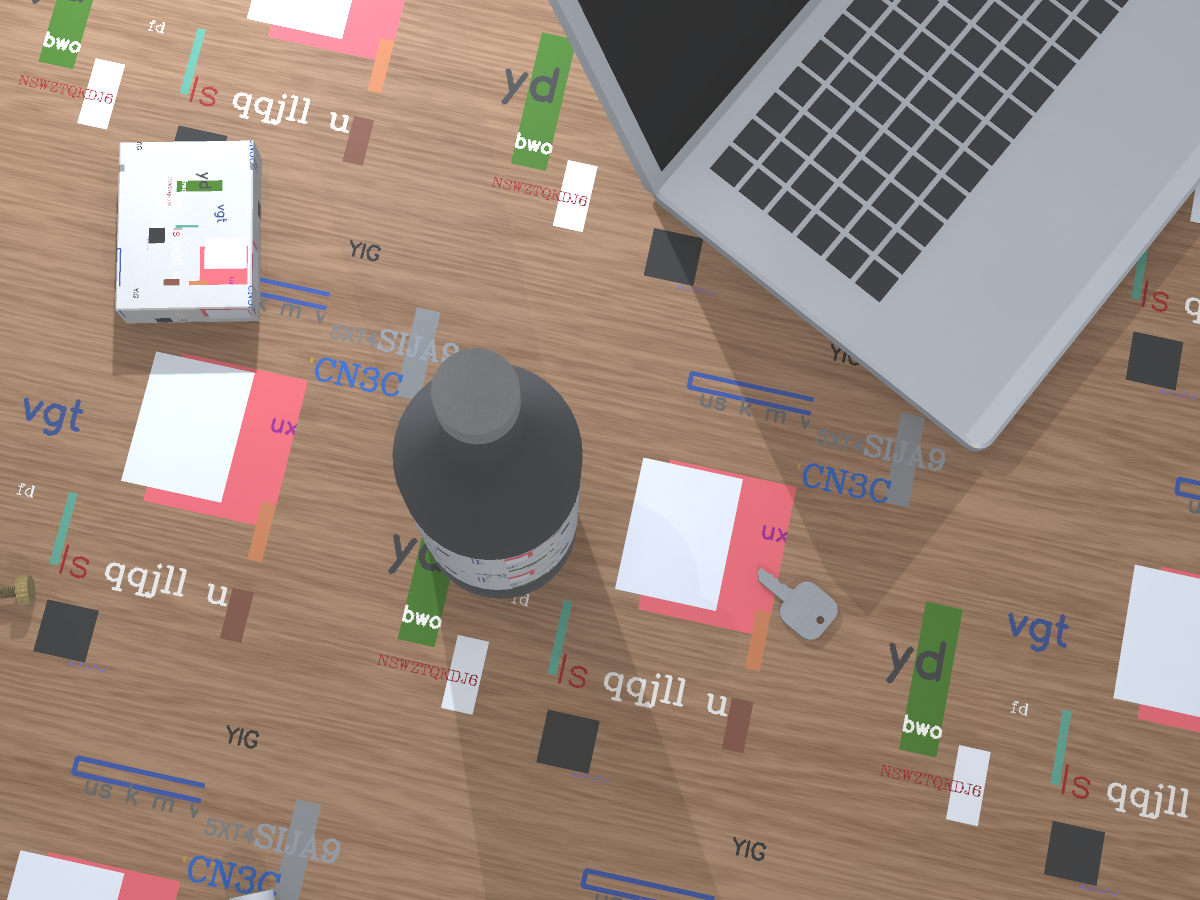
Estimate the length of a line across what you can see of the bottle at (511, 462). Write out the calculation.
Physical span ≈ 7.4 cm
Opposite edges: (410, 513), (578, 429)
Span in pixels = √((578 - 410)² + (513 - 429)²) = 188 px
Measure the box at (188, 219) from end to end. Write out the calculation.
Physical span ≈ 9.1 cm
Opposite edges: (188, 142), (188, 321)
Span in pixels = 321 - 142 = 179 px
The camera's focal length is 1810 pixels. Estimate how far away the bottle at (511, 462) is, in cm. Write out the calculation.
Distance from the camera = focal length · physical span / span in pixels = 1810 · 7.4 / 188 = 71.2 cm
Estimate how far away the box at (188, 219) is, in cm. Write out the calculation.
Distance from the camera = focal length · physical span / span in pixels = 1810 · 9.1 / 179 = 92.0 cm
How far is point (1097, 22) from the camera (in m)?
0.95
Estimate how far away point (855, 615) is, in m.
0.90
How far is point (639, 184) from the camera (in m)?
0.94
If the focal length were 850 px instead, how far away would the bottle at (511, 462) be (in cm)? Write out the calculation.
Distance from the camera = focal length · physical span / span in pixels = 850 · 7.4 / 188 = 33.5 cm
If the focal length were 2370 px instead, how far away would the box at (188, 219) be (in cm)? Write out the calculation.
Distance from the camera = focal length · physical span / span in pixels = 2370 · 9.1 / 179 = 120.5 cm
